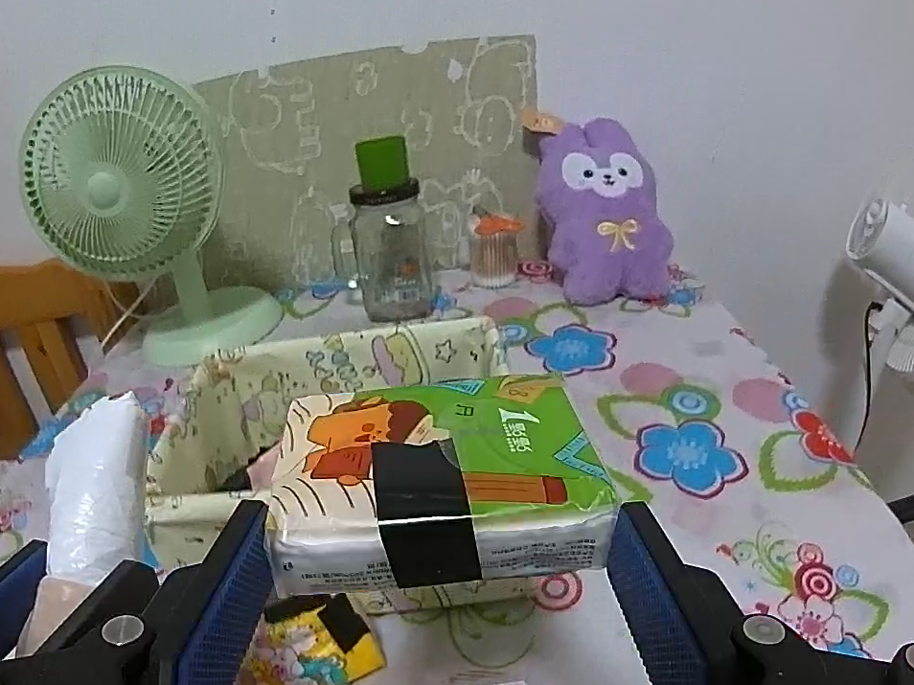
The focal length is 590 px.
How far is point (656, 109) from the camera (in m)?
0.643
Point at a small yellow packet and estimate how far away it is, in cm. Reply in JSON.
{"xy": [304, 651], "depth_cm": 24.7}
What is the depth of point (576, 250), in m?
0.592
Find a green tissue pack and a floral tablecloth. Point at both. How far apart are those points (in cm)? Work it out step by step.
Green tissue pack: at (447, 469), depth: about 11.6 cm
Floral tablecloth: at (687, 450), depth: about 38.5 cm
Offset across the image: about 17.5 cm
Depth offset = 38.5 - 11.6 = 26.9 cm
Straight-line distance = sqrt(offset across the image^2 + depth offset^2) = sqrt(17.5^2 + 26.9^2) = 32.1 cm
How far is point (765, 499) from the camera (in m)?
0.331
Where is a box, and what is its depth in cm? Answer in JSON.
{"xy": [352, 354], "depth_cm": 37.9}
